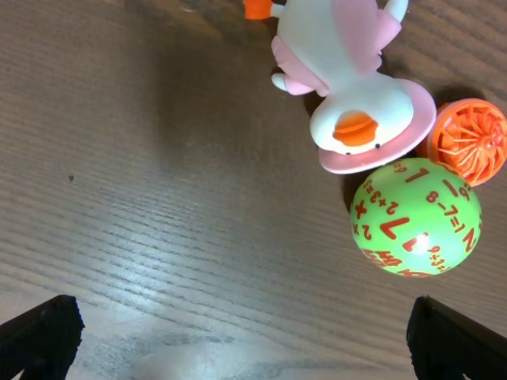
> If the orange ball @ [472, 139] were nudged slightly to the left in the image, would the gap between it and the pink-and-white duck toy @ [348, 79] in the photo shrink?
Yes
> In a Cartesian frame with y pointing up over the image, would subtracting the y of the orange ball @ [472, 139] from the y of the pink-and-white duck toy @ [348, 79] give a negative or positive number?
Positive
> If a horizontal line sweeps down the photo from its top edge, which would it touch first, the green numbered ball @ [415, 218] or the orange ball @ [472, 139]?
The orange ball
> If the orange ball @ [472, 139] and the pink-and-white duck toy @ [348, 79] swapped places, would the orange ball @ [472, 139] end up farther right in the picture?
No
